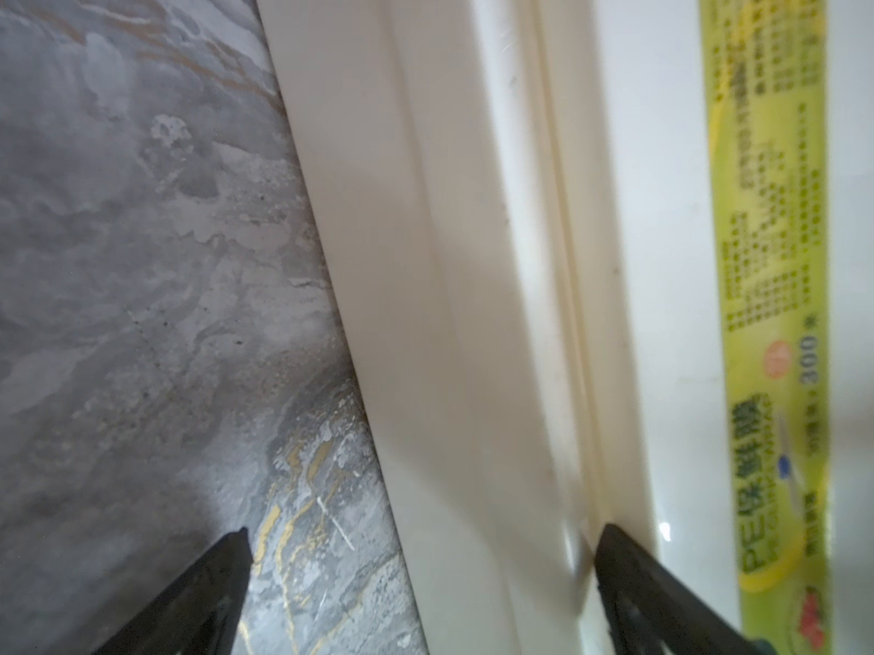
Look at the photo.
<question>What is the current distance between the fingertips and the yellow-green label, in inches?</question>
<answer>4.8 inches</answer>
